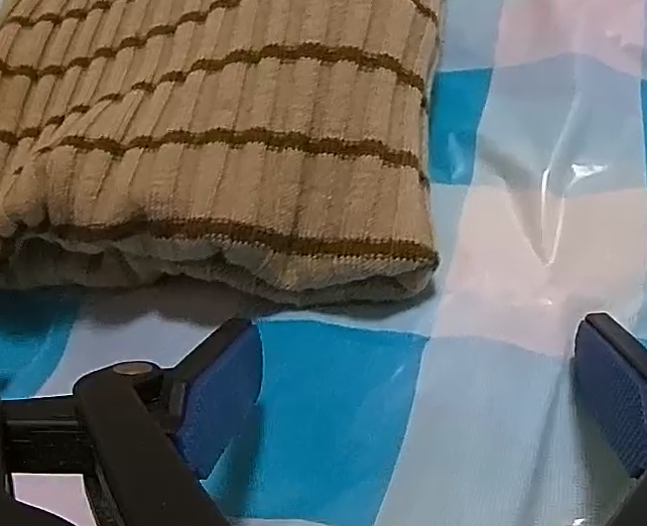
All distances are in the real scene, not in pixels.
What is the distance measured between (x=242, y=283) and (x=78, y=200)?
0.162ft

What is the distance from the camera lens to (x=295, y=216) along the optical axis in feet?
0.615

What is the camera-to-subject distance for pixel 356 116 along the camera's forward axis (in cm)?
19.2

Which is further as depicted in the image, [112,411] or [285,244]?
[285,244]

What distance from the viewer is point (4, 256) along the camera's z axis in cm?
21.0

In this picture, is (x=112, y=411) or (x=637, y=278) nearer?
(x=112, y=411)

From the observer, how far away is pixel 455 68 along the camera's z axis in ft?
0.797

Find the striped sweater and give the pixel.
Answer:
(219, 80)

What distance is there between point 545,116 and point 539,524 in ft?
0.421

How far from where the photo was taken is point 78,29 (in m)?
0.241

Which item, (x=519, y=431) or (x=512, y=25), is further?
(x=512, y=25)

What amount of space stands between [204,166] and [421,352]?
2.78 inches

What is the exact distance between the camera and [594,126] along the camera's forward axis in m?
0.217

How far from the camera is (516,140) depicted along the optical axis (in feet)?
0.717

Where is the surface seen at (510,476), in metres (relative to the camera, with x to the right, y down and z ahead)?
(0.039, 0.047, 0.155)

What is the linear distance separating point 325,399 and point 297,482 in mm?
21

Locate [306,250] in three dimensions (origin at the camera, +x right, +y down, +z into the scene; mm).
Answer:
(-4, -3, 187)

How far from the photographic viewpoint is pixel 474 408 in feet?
0.546
